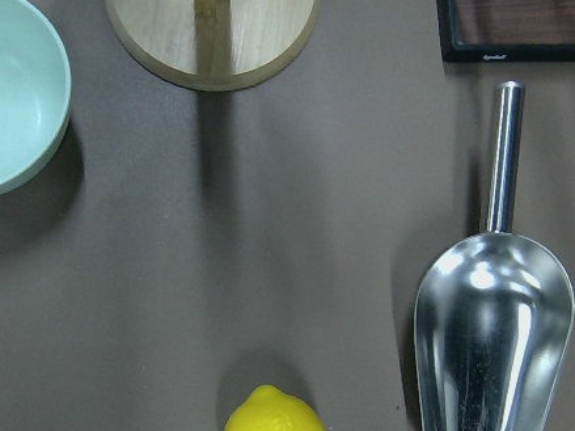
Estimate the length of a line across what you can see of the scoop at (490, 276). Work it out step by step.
Actual size ≈ 8.8 cm
Endpoints: (435, 261), (574, 299)
Size in pixels = √((574 - 435)² + (299 - 261)²) = 144 px
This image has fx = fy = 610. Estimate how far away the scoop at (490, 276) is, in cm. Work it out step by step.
Depth = focal length · actual size / size in pixels = 610 · 8.8 / 144 = 37.3 cm
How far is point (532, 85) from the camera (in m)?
0.431
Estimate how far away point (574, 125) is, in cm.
42.7
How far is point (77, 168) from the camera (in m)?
0.405
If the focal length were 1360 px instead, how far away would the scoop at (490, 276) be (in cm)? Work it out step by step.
Depth = focal length · actual size / size in pixels = 1360 · 8.8 / 144 = 83.1 cm
